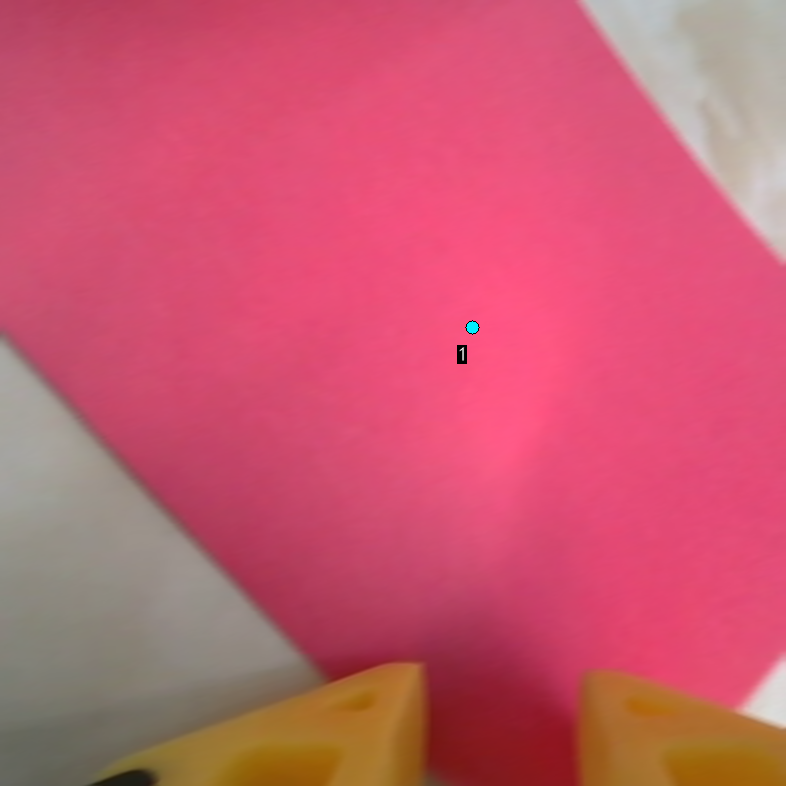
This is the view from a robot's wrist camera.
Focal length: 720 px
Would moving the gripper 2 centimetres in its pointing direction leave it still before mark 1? yep
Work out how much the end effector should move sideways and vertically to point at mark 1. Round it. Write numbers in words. left by zero centimetres / up by four centimetres
